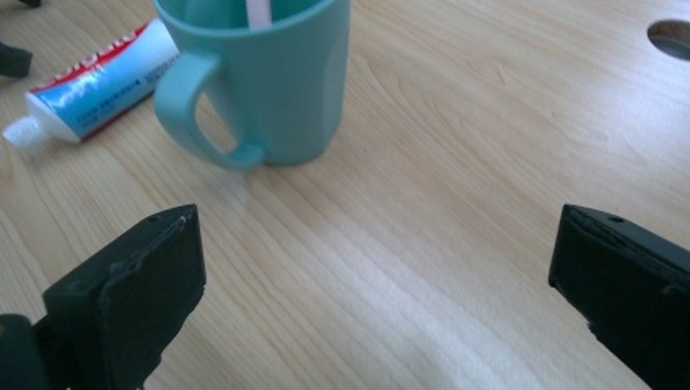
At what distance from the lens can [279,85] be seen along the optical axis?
162 mm

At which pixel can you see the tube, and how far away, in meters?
(98, 85), 0.223 meters

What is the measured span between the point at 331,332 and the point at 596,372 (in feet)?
0.41

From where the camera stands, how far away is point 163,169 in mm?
225

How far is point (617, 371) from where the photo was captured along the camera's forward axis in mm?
161

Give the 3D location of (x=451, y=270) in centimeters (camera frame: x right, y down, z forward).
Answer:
(5.7, 4.0, 18.7)

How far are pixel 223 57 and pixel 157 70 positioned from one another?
0.438 feet

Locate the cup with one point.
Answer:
[269,82]

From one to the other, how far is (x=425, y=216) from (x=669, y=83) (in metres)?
0.21

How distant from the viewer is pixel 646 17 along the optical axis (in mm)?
282

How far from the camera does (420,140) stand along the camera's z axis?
0.751 feet

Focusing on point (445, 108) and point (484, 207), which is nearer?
point (484, 207)

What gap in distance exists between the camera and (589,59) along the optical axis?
0.857 feet

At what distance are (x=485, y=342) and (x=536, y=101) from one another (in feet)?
0.55

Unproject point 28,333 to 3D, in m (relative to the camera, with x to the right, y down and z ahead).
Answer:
(-0.041, 0.018, 0.046)

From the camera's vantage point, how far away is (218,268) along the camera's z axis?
19.1 centimetres

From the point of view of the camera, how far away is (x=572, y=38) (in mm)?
273

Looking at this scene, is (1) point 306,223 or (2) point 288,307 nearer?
(2) point 288,307

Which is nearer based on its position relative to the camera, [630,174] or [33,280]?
[33,280]
